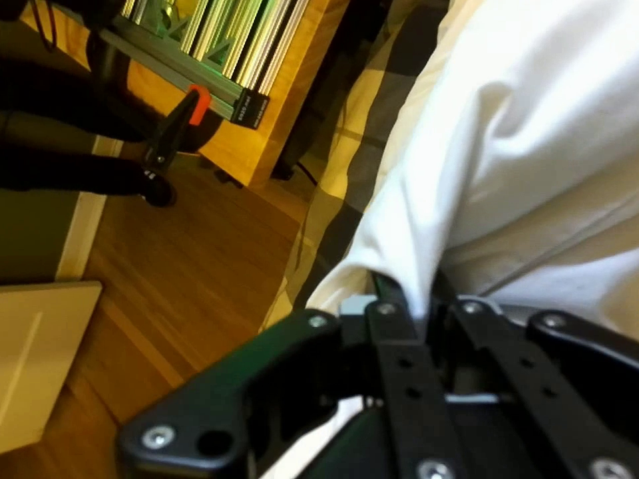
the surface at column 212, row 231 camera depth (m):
1.55
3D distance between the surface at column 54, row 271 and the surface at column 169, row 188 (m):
0.61
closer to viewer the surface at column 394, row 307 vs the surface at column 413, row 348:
surface at column 413, row 348
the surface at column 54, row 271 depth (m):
1.85
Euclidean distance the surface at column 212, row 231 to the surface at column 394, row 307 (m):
1.47
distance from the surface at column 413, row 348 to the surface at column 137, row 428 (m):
0.06
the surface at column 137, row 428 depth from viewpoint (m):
0.09
